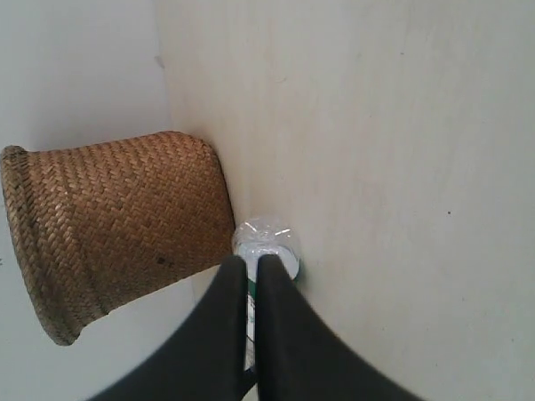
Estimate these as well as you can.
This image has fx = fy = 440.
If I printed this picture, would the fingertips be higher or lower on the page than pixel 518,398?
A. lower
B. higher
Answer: B
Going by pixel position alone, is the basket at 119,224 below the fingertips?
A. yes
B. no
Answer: B
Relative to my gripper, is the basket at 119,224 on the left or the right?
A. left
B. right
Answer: A
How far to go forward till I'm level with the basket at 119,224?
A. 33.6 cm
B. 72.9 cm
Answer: A
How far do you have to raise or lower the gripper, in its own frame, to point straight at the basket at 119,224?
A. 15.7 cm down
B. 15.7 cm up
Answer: A
